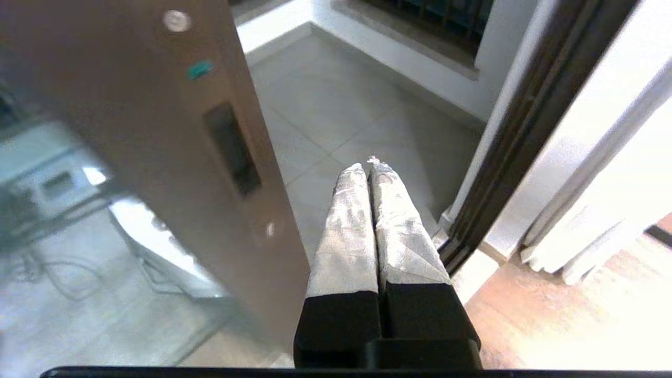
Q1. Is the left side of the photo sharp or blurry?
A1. The left side of the photo looks blurry.

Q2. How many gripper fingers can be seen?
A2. Two fingers

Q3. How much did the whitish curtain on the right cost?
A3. The photo can't show what the curtain cost.

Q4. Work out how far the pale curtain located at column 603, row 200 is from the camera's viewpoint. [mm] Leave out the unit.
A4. 845

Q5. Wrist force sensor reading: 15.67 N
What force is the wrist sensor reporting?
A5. 15.67 N

